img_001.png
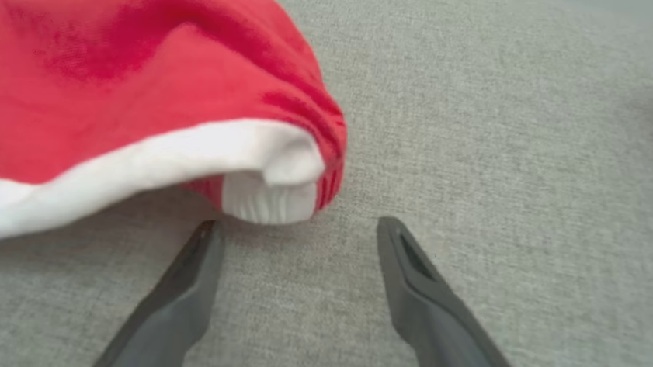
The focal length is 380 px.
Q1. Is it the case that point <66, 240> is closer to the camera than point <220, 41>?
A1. nope

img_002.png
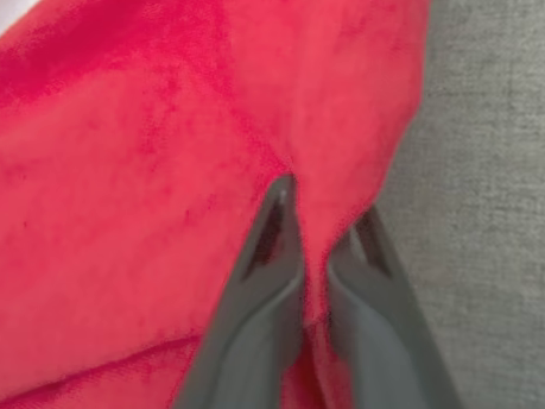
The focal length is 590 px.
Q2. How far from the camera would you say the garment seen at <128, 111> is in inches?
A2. The depth is 5.4 inches.

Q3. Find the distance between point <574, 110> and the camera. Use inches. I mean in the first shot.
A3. That's 6.4 inches.

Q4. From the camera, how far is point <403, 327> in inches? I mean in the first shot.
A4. The camera is 3.4 inches from point <403, 327>.

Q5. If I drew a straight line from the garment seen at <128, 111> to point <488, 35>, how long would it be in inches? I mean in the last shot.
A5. roughly 3.3 inches

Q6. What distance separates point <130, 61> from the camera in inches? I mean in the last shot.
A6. Close to 5.5 inches.

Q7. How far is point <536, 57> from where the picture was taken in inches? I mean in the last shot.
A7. Somewhere near 4.8 inches.

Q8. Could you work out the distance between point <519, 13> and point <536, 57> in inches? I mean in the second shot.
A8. ~0.4 inches

